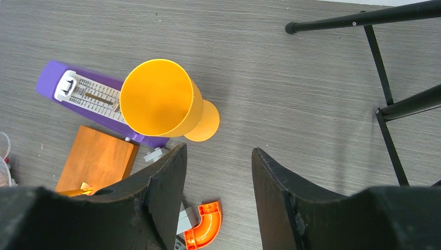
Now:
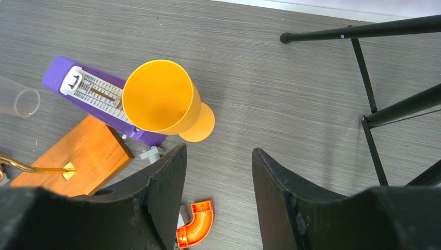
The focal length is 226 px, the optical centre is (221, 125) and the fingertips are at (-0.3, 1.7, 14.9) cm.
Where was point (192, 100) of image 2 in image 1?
[193, 100]
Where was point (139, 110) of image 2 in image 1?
[139, 112]
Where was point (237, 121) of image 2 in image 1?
[243, 118]
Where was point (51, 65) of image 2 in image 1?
[44, 71]
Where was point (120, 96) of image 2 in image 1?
[119, 98]
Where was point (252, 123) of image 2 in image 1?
[258, 120]
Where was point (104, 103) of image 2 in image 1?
[102, 107]
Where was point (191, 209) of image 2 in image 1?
[198, 211]
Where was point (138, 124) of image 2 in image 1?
[138, 129]
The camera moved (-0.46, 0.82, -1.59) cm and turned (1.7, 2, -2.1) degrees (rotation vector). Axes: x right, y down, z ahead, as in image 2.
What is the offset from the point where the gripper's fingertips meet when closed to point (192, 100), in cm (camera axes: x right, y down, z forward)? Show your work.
In image 1: (193, 100)
Lens distortion: small
Without the rotation = (193, 100) rotated by (-1.7, -2, 2.1) degrees = (186, 106)
Shift in x = 186 - 192 = -6 px, too small to triangulate
Estimated depth ≈ 24.5 cm
Right of the camera = (x - centre x) × depth / focal length = (192 - 221) × 24.5 / 226 = -3.1 cm
Down from the camera = (y - centre y) × depth / focal length = (100 - 125) × 24.5 / 226 = -2.7 cm
From the fingertips = (right, down, depth) - fingertips = (-3.1, -2.7, 24.5) - (-0.3, 1.7, 14.9) = (-2.8, -4.4, 9.6) cm
Would closing now pinch that exact spot? no
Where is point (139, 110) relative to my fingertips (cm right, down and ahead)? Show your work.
In image 1: (139, 112)
Lens distortion: small
Without the rotation = (139, 112) rotated by (-1.7, -2, 2.1) degrees = (131, 115)
Shift in x = 131 - 139 = -8 px, too small to triangulate
Estimated depth ≈ 27.7 cm
Right of the camera = (x - centre x) × depth / focal length = (139 - 221) × 27.7 / 226 = -10.1 cm
Down from the camera = (y - centre y) × depth / focal length = (110 - 125) × 27.7 / 226 = -1.8 cm
From the fingertips = (right, down, depth) - fingertips = (-10.1, -1.8, 27.7) - (-0.3, 1.7, 14.9) = (-9.8, -3.5, 12.8) cm
Would closing now pinch that exact spot? no
